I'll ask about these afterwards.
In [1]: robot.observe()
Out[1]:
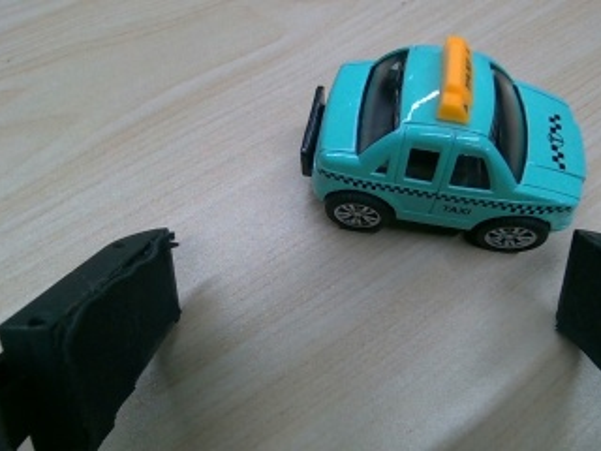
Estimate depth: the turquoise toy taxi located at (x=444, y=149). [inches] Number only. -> 3.3
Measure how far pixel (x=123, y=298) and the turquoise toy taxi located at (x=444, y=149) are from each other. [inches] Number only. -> 2.7
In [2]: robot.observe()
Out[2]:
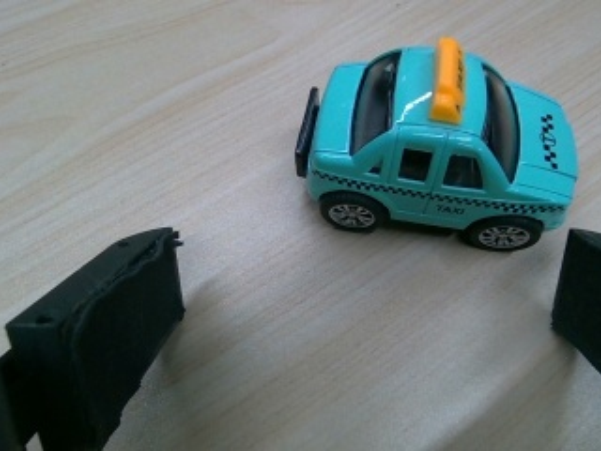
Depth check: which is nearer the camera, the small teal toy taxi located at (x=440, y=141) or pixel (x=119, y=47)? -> small teal toy taxi located at (x=440, y=141)
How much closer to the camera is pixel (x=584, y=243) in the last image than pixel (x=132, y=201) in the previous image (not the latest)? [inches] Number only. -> 1.7
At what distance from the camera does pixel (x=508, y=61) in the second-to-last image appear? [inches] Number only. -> 5.2
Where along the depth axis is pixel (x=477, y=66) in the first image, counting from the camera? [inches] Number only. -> 3.5
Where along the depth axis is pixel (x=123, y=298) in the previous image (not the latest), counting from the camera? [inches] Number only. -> 2.7
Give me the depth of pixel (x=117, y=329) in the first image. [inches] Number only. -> 2.7
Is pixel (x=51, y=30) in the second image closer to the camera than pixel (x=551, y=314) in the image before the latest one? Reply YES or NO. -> NO.
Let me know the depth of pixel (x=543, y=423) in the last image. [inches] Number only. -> 3.3
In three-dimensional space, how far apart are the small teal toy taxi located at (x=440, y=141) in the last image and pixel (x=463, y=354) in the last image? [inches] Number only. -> 1.9
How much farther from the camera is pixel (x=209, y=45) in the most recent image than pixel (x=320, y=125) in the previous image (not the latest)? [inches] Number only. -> 1.4
